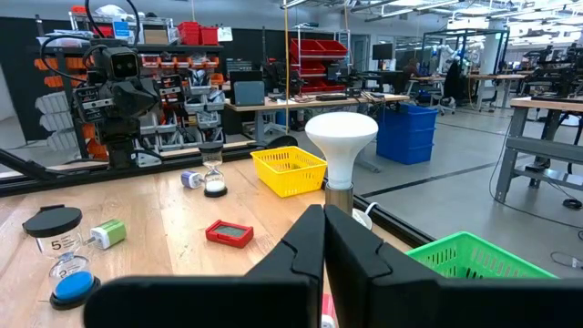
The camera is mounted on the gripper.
fingertip-to-black cap seen at 56,221 lateral offset:
left by 24.7cm
Fingers up or down in cam image for the black cap seen at 56,221:
down
